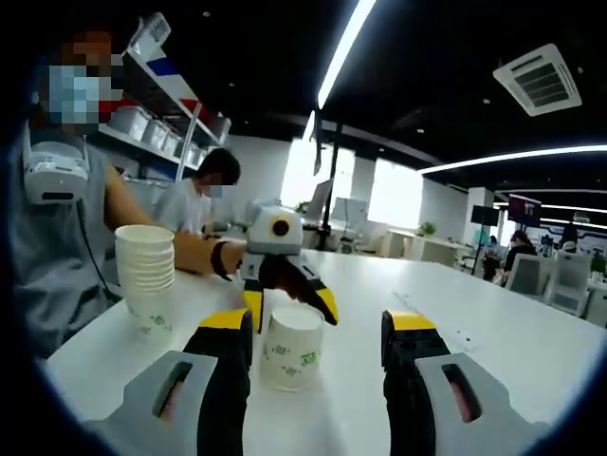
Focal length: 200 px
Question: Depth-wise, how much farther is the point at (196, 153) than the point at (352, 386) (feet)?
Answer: 6.9ft.

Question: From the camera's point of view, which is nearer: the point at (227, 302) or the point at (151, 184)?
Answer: Pretty sure it's the point at (227, 302).

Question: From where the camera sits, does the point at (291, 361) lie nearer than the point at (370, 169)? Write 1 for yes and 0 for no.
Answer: 1

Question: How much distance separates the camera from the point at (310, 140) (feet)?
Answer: Depth: 15.9ft.

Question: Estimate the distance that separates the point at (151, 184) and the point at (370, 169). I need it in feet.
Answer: About 16.5ft apart.

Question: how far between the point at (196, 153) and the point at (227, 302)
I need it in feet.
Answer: About 8.7ft, straight-line.

